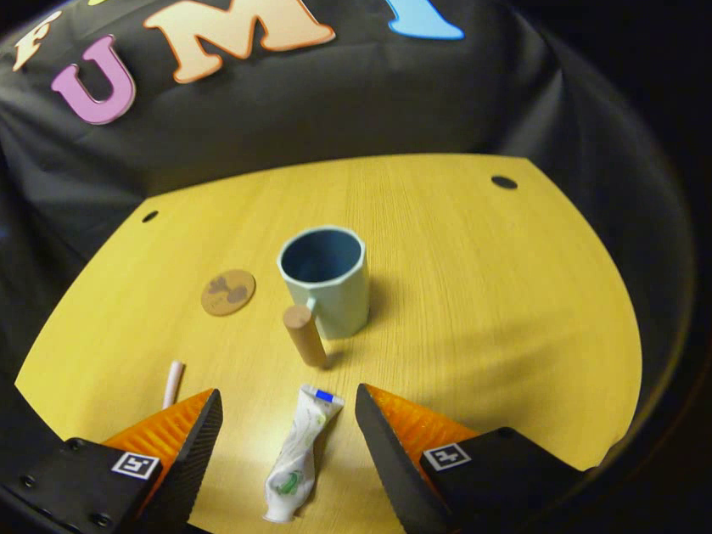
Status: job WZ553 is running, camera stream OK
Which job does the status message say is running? WZ553
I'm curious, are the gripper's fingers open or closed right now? Open
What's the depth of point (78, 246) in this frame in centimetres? 56.8 centimeters.
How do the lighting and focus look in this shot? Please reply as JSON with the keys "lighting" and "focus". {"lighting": "bright table with dark surroundings", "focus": "slightly soft"}
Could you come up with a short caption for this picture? Mug and crumpled tube on a table
